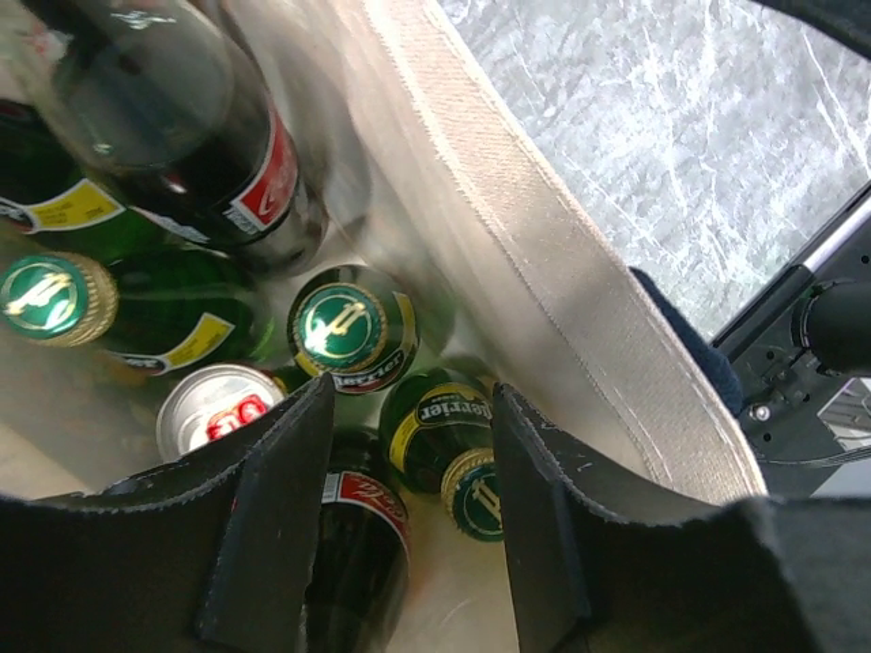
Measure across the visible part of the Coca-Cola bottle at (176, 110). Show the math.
Physical span: about 5.6 cm
Endpoints: (94, 178), (244, 55)
Apparent span = sqrt((244 - 94)^2 + (178 - 55)^2) = 194 px
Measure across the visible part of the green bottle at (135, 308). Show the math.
Physical span: about 4.5 cm
Endpoints: (134, 256), (138, 367)
Apparent span = sqrt((138 - 134)^2 + (367 - 256)^2) = 111 px
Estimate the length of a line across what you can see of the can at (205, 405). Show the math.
Physical span: about 4.9 cm
Endpoints: (157, 430), (271, 373)
Apparent span = sqrt((271 - 157)^2 + (430 - 373)^2) = 127 px
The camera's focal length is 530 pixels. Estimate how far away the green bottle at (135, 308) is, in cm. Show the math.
Distance = focal length * physical span / apparent span = 530 * 4.5 / 111 = 21.5 cm
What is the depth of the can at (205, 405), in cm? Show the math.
Distance = focal length * physical span / apparent span = 530 * 4.9 / 127 = 20.4 cm
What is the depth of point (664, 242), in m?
0.370
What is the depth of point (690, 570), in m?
0.042
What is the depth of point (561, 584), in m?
0.070
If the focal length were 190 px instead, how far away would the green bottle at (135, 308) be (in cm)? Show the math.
Distance = focal length * physical span / apparent span = 190 * 4.5 / 111 = 7.7 cm
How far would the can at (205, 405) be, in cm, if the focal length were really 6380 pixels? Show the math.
Distance = focal length * physical span / apparent span = 6380 * 4.9 / 127 = 246.2 cm
